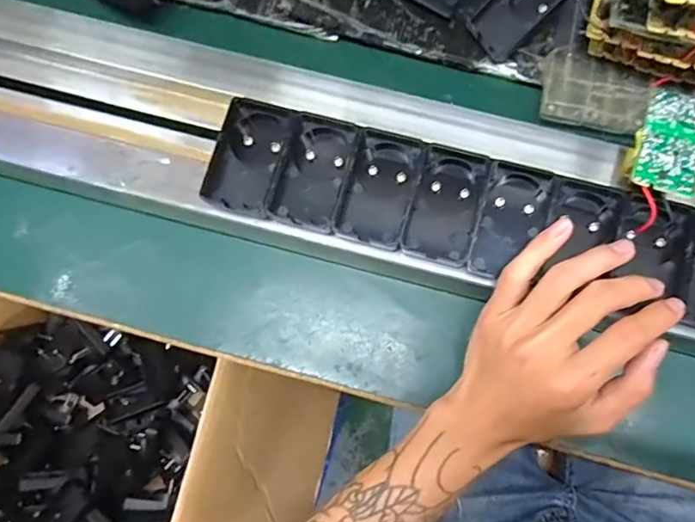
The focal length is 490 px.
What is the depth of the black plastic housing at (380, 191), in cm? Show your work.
Endpoints: (395, 137), (366, 243)
Real span ≈ 6.9 cm
Span in the image = √((395 − 366)² + (243 − 137)²) = 110 px
Distance from the camera = focal length × real span ÷ span in the image = 490 × 6.9 ÷ 110 = 30.7 cm
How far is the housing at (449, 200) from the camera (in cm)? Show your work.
Endpoints: (458, 153), (431, 260)
Real span ≈ 7.0 cm
Span in the image = √((458 − 431)² + (260 − 153)²) = 110 px
Distance from the camera = focal length × real span ÷ span in the image = 490 × 7.0 ÷ 110 = 31.2 cm
